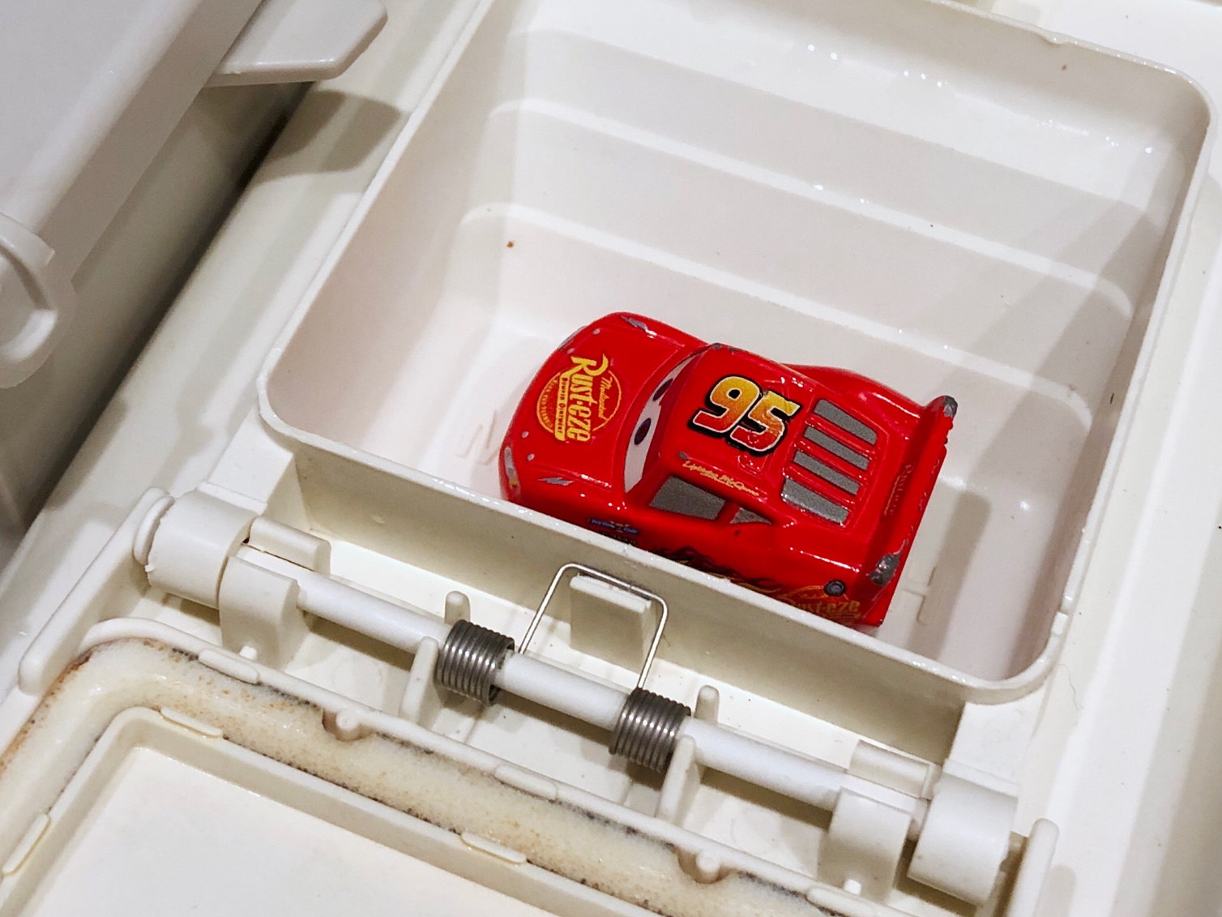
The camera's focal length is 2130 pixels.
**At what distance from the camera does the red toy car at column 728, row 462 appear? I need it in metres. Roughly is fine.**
The red toy car at column 728, row 462 sits about 0.19 metres away.

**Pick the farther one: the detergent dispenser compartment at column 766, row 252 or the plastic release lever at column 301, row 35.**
The detergent dispenser compartment is more distant.

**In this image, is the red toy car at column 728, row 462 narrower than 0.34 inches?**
no

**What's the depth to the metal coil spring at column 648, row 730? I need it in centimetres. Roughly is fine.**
The camera is 17 centimetres from the metal coil spring at column 648, row 730.

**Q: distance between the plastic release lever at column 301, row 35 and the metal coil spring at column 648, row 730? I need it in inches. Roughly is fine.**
I get 3 inches.

